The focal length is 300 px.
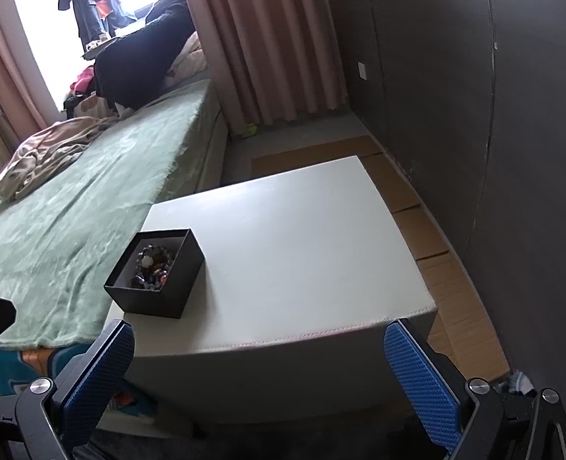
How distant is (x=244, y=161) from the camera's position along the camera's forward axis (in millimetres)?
1646

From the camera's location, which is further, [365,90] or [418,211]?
[365,90]

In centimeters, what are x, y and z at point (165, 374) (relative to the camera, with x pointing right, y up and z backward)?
(-16.0, -20.1, -35.8)

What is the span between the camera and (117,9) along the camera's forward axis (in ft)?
5.498

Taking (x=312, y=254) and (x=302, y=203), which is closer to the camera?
(x=312, y=254)

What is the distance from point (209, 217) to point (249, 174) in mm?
1039

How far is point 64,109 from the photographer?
171.4 cm

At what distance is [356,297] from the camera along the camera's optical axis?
0.335m

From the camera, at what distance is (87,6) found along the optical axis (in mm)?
1394

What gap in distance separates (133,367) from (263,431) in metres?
0.407

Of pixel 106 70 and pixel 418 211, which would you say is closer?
pixel 418 211

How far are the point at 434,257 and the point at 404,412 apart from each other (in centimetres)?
50.6

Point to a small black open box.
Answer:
(156,274)

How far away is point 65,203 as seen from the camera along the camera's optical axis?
0.797 metres

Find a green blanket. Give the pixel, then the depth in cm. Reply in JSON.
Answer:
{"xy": [68, 223], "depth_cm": 66.4}

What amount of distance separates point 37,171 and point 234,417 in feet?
4.917

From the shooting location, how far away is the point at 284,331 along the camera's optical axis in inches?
12.62

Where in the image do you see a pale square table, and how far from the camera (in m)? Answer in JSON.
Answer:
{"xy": [293, 252], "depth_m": 0.417}

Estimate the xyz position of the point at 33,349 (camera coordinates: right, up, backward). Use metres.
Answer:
(-0.428, -0.207, -0.356)

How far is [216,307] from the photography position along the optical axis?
0.370 m
